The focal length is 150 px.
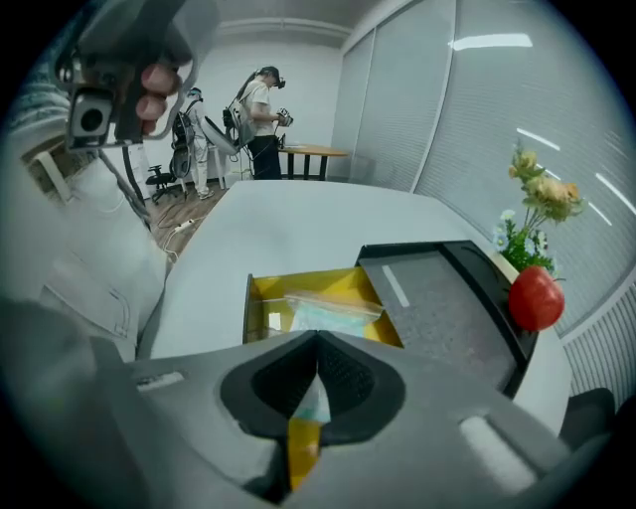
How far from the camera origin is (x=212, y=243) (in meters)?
0.246

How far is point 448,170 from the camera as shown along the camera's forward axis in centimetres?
60.6

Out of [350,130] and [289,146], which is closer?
[289,146]

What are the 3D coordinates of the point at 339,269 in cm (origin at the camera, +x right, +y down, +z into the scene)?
(2.4, 1.5, 16.7)

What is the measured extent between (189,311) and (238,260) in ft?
0.341

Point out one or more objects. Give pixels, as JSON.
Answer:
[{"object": "bag", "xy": [324, 311]}]

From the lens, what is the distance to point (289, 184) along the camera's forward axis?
503 mm

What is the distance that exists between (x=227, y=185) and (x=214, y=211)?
9.638 feet

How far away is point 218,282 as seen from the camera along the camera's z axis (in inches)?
7.51

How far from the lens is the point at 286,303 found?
0.178 meters

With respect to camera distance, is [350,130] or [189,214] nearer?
[350,130]

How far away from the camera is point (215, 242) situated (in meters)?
0.249

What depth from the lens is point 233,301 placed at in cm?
17.5

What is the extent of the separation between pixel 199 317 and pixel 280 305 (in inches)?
4.17

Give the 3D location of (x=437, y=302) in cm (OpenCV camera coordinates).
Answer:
(12.6, 4.8, 13.0)

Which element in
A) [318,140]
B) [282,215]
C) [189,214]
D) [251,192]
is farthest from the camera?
[318,140]

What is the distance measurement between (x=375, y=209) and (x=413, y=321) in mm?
379

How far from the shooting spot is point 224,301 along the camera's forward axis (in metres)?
0.172
